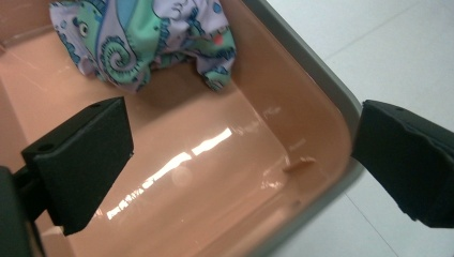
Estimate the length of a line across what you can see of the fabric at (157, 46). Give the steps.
Actual span ≈ 14.3 cm
Endpoints: (64, 46), (233, 46)
Apparent span = 233 - 64 = 169 px
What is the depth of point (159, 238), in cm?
16.2
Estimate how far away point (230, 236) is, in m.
0.159
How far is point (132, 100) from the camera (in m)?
0.199
